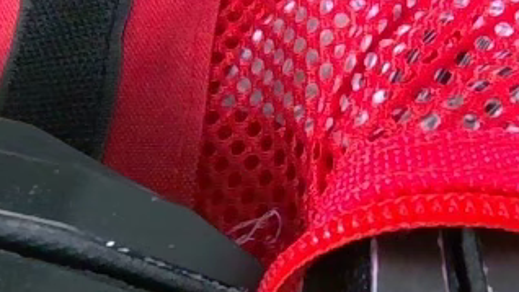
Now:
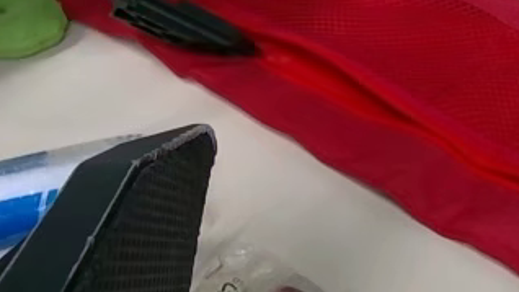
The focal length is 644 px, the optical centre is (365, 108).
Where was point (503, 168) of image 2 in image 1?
out of view
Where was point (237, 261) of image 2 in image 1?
out of view
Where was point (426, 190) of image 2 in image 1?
out of view
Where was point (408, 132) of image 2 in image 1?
out of view
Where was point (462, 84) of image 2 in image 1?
out of view
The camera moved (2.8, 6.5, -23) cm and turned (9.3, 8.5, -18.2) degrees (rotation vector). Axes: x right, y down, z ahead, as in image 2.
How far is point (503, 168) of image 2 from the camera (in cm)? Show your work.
Match in image 1: out of view, so can't triangulate
Estimated depth: about 29.6 cm
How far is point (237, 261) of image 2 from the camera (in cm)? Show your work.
Match in image 1: out of view, so can't triangulate
Estimated depth: about 25.0 cm
